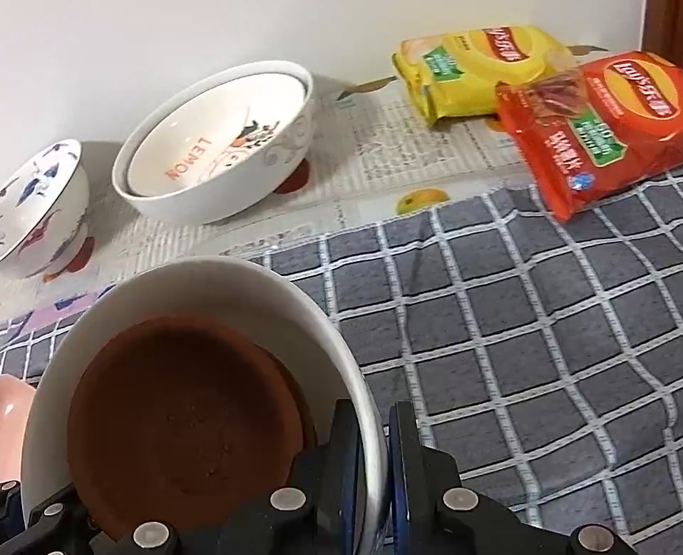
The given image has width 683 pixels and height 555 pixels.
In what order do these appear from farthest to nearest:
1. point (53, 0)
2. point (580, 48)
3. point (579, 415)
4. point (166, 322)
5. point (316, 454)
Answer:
point (580, 48) > point (53, 0) > point (579, 415) > point (166, 322) > point (316, 454)

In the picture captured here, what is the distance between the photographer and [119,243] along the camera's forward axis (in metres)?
0.402

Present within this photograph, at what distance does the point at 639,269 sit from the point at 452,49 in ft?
0.816

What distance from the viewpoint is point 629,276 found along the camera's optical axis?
234mm

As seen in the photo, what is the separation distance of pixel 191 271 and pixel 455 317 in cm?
17.7

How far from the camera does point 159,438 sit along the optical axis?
4.73 inches

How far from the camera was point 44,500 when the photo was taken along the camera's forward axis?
109 millimetres

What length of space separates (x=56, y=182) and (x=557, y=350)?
0.543 meters

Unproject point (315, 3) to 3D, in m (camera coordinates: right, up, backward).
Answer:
(-0.031, 0.277, -0.383)

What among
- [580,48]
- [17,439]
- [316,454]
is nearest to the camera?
[316,454]

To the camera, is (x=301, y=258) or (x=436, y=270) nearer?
(x=436, y=270)

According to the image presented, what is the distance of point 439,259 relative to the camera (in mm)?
283

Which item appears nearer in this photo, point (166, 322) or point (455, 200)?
point (166, 322)

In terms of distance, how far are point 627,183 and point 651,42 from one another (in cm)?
34.8

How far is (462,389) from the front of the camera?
233 mm

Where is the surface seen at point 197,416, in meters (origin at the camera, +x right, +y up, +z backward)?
(-0.044, -0.041, -0.124)

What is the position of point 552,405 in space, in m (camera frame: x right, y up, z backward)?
(0.114, -0.069, -0.211)

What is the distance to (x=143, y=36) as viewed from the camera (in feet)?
1.227

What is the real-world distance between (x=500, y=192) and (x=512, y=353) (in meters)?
0.120

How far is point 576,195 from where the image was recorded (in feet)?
0.835

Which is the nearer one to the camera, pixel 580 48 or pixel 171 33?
pixel 171 33

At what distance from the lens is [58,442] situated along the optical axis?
0.123 m

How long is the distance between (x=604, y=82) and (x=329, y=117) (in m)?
0.262
